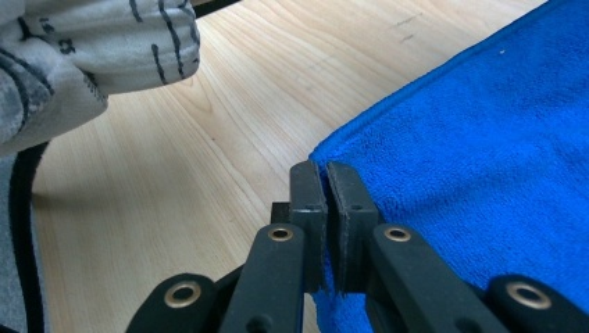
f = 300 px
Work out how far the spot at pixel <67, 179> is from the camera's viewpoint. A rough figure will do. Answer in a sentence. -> The picture puts the spot at pixel <67, 179> at a depth of 20 cm.
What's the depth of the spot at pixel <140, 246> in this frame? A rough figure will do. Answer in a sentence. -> The spot at pixel <140, 246> has a depth from the camera of 17 cm.
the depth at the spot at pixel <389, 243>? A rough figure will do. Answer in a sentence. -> Seen from the camera, the spot at pixel <389, 243> lies at a depth of 7 cm.
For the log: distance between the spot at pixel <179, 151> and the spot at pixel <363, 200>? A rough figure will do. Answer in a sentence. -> The straight-line distance between the spot at pixel <179, 151> and the spot at pixel <363, 200> is 16 cm.
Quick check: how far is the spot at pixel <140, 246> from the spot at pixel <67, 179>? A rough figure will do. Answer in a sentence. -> The estimated distance from the spot at pixel <67, 179> to the spot at pixel <140, 246> is 8 cm.
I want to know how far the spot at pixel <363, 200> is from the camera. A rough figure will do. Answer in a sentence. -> The spot at pixel <363, 200> is at a depth of 8 cm.
